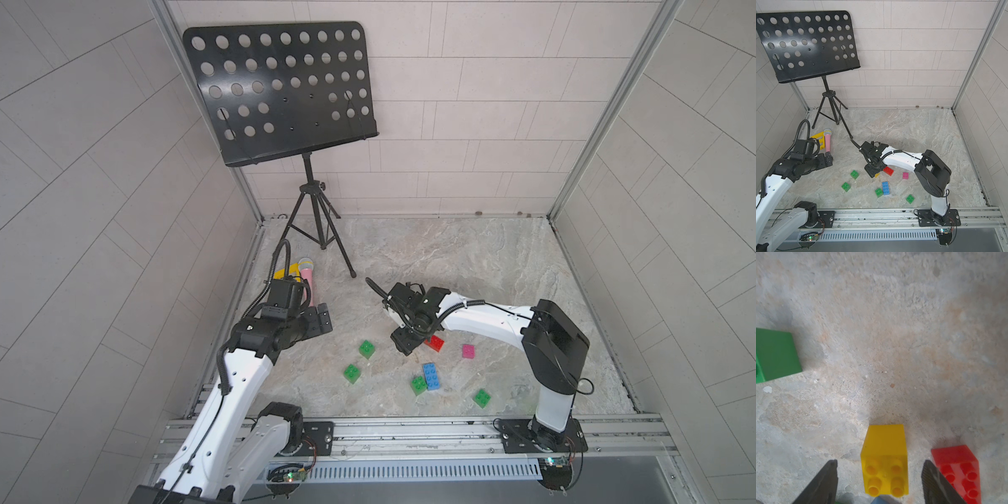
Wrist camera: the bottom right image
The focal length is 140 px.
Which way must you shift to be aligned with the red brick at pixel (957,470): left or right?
right

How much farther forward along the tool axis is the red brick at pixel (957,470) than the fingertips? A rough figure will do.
1 centimeter

